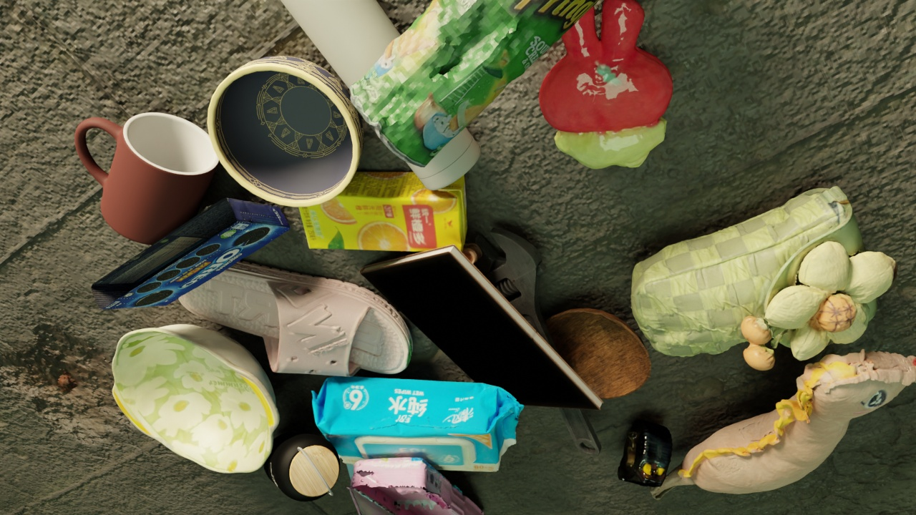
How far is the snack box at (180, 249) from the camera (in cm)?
56.2
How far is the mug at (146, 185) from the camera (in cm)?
53.6
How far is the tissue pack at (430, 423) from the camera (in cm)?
67.3
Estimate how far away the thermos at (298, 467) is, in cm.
66.0
